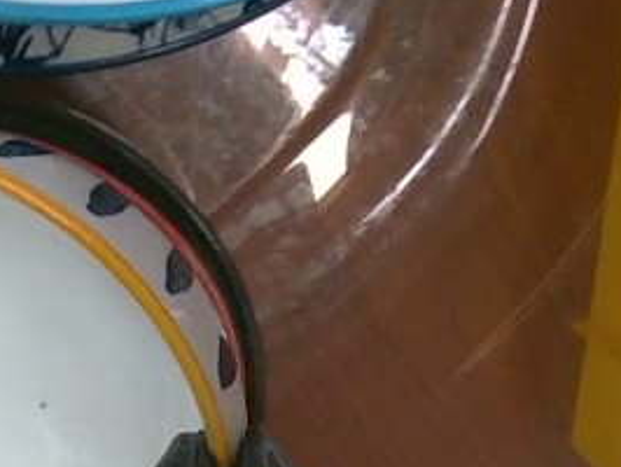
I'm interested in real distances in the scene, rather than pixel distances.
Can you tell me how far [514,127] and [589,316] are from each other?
0.066m

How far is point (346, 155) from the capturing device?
0.251 metres

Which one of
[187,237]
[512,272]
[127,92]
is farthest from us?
[512,272]

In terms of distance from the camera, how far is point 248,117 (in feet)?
0.793

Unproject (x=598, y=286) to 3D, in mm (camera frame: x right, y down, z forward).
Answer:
(85, 16, 281)

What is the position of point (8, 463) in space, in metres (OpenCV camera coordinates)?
(-0.063, 0.048, 0.184)

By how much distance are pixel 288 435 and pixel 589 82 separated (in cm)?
13.0

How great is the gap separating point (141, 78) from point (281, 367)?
3.56 inches

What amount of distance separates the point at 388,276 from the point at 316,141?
0.149 ft

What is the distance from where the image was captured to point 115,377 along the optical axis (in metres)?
0.179

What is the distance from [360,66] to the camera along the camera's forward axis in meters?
0.245

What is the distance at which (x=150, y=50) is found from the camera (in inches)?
7.14

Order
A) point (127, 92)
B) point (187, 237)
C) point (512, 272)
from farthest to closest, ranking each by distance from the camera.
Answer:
point (512, 272)
point (127, 92)
point (187, 237)

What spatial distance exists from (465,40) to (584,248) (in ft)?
0.242

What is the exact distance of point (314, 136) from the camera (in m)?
0.247

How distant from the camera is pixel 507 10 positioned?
252mm

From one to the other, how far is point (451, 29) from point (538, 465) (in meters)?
0.142

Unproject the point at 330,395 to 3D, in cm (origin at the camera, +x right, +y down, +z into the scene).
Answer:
(0.6, 4.8, 27.1)

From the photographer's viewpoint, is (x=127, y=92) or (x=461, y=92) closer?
(x=127, y=92)

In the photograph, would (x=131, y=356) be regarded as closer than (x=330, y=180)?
Yes

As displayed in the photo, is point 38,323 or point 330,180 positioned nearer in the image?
point 38,323

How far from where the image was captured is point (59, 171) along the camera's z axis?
0.449ft

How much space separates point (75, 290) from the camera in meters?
0.173
